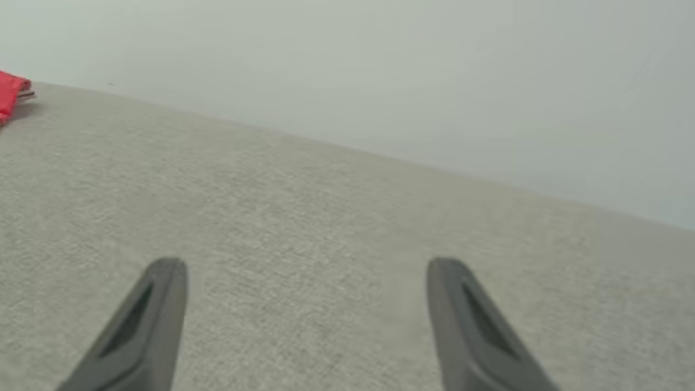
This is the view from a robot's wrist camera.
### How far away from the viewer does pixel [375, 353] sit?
21.4 cm

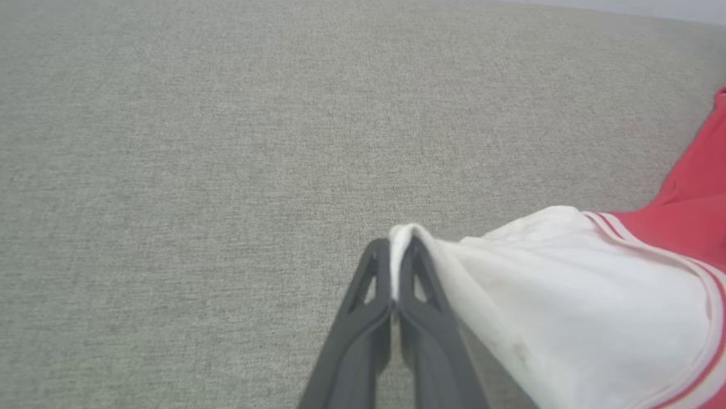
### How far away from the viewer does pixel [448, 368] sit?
6.4 cm

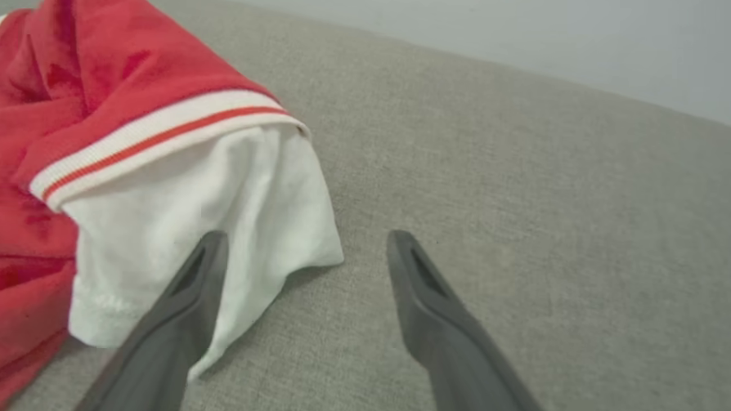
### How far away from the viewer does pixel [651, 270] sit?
22.2 cm

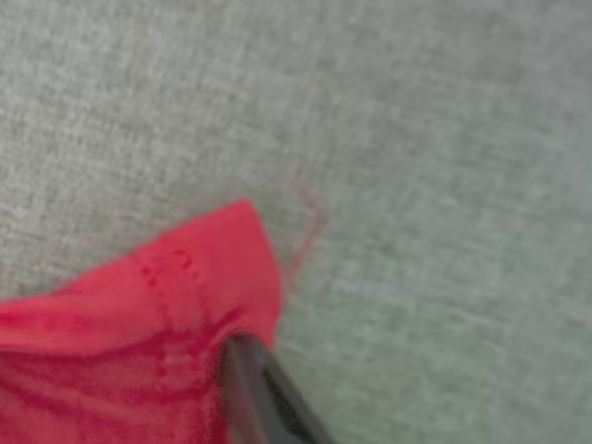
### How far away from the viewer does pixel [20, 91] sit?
9.2 cm

